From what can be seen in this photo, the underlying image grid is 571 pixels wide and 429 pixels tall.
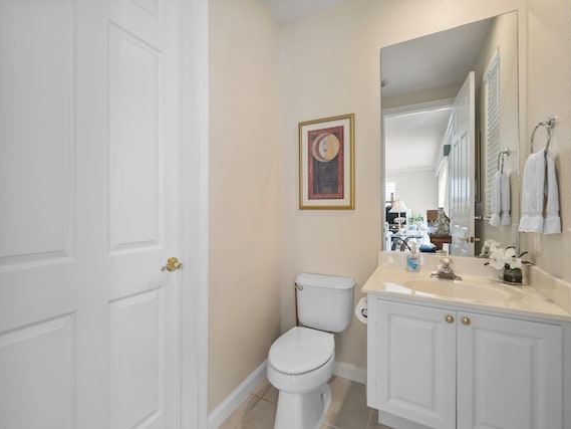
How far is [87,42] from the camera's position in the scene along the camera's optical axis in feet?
3.25

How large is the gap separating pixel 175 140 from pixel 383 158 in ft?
4.17

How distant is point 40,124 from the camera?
0.88 m

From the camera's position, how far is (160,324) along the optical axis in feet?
4.19

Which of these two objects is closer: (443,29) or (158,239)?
(158,239)

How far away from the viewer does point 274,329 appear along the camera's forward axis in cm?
206

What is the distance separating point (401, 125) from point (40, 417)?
2.18m

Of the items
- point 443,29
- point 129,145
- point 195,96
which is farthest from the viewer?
point 443,29

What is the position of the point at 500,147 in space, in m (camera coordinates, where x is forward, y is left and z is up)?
(1.51, -1.20, 0.38)

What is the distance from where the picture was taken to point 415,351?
1.25 meters

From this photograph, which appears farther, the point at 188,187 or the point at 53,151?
the point at 188,187

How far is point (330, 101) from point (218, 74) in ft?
2.70

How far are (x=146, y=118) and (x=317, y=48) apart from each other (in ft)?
4.55

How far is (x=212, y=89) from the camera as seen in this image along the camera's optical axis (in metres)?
1.45

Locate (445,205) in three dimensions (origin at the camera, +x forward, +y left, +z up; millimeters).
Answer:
(1719, -1016, 57)

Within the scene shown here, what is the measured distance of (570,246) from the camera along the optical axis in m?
1.04

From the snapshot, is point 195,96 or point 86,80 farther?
point 195,96

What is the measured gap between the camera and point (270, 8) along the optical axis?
1958 millimetres

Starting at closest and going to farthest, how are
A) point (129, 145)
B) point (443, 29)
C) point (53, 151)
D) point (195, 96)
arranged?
point (53, 151) < point (129, 145) < point (195, 96) < point (443, 29)

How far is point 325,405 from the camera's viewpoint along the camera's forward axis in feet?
5.35

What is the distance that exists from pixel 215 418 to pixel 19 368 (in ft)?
3.23

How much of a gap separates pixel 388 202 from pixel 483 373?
1.00 meters

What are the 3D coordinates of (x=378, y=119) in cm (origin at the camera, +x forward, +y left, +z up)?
(178, -61, 63)
